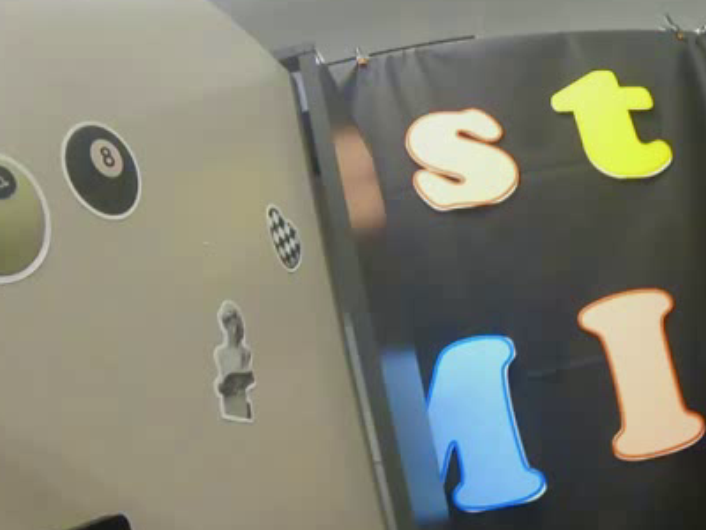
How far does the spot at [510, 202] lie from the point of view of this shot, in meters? 0.953 m.
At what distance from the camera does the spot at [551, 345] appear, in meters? 0.851 m.
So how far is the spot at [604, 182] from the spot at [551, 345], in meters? 0.360 m.
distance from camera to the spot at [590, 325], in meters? 0.851 m.
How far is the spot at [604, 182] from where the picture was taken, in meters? 0.940 m.
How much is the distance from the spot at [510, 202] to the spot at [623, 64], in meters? 0.484 m.
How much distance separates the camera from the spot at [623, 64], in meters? 1.037 m.
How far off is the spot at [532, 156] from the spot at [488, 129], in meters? 0.099 m.
